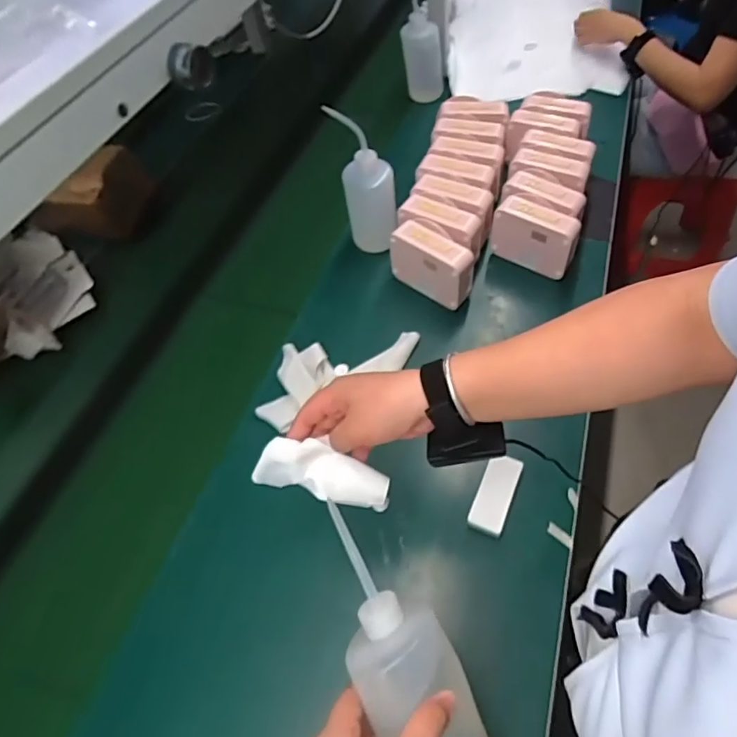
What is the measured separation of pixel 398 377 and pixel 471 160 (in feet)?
1.678

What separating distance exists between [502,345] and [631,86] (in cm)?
87.2

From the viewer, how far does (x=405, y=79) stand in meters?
1.025

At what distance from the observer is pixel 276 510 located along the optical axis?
714mm

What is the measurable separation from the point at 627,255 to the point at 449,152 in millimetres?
922

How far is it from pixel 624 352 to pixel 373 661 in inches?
11.79

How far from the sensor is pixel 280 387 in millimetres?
755

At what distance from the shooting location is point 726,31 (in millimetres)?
834

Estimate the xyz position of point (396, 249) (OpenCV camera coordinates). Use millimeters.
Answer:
(45, -178, 774)

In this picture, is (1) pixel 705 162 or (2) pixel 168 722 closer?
(2) pixel 168 722

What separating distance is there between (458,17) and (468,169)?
596 mm

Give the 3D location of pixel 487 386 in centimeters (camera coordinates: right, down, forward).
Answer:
(9.8, 1.3, 42.2)

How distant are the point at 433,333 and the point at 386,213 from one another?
19.6 centimetres

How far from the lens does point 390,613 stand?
44.0 centimetres

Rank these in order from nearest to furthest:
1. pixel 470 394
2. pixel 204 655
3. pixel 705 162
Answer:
pixel 470 394 < pixel 204 655 < pixel 705 162

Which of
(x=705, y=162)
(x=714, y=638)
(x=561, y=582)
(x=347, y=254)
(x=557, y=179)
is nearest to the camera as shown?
(x=714, y=638)

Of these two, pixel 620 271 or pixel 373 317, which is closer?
pixel 373 317

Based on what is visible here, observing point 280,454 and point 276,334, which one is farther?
point 276,334

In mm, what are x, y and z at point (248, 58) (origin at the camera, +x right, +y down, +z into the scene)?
(-270, -721, 1216)

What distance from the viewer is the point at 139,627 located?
667mm

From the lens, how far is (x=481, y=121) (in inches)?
33.57

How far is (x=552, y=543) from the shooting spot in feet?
2.003

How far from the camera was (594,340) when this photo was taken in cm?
38.5
